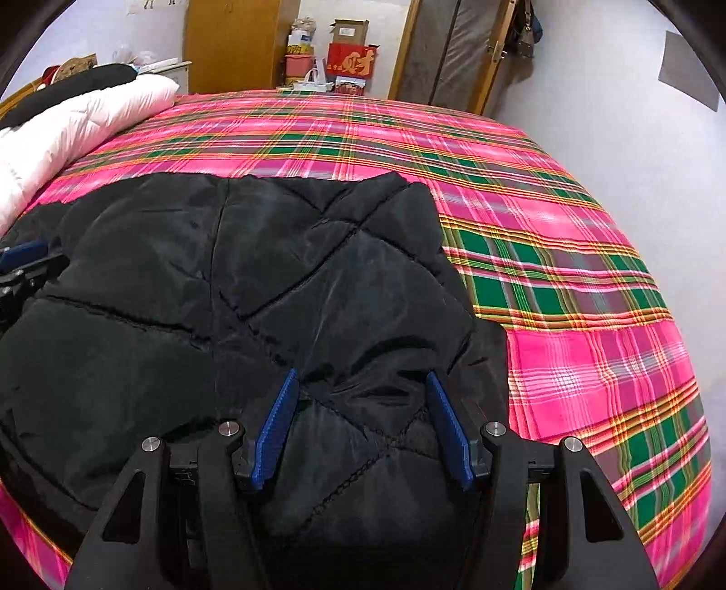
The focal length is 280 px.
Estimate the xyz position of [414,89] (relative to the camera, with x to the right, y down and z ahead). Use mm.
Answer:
(520, -2099, 2088)

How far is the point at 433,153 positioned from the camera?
0.47 meters

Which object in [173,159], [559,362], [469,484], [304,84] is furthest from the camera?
[304,84]

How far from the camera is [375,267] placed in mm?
130

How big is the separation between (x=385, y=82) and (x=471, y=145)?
2065mm

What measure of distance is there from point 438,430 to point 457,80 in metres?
3.08

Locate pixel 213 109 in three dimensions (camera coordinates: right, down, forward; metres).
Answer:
(-0.442, -0.587, 0.595)

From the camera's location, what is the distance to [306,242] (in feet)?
0.43

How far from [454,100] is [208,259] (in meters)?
3.07

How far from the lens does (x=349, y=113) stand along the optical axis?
598mm

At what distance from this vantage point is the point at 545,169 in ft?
1.61

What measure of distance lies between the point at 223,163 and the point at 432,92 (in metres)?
2.75

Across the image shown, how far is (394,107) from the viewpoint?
0.72m

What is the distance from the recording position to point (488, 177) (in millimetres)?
434

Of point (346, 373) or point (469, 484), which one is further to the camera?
point (346, 373)

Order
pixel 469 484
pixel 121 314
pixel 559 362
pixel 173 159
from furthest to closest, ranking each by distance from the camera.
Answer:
pixel 173 159
pixel 559 362
pixel 121 314
pixel 469 484

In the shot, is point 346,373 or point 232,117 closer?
point 346,373

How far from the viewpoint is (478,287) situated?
0.829 feet

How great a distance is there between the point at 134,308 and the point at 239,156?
1.234 feet

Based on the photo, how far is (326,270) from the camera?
0.13 metres

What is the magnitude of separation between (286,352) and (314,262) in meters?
0.04

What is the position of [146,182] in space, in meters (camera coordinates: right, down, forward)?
(-0.141, -0.081, 0.130)

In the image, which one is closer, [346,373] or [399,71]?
[346,373]
